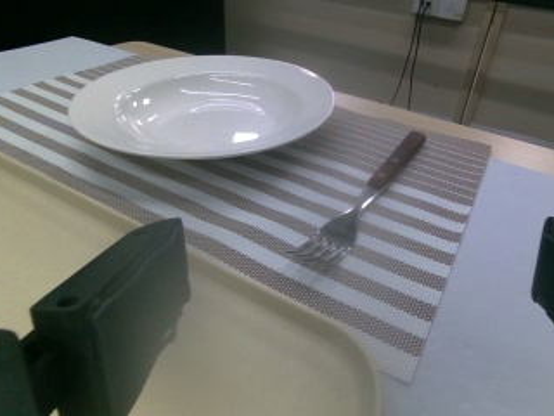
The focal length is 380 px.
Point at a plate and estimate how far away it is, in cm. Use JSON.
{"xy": [193, 108], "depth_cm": 35.6}
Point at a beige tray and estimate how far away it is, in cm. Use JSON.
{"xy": [262, 359], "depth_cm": 16.6}
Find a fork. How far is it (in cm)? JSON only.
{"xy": [328, 247], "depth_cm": 23.0}
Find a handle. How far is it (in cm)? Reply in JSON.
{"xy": [407, 149], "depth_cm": 31.7}
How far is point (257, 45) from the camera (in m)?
1.55
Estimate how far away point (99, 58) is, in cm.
47.2
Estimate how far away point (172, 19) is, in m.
1.04
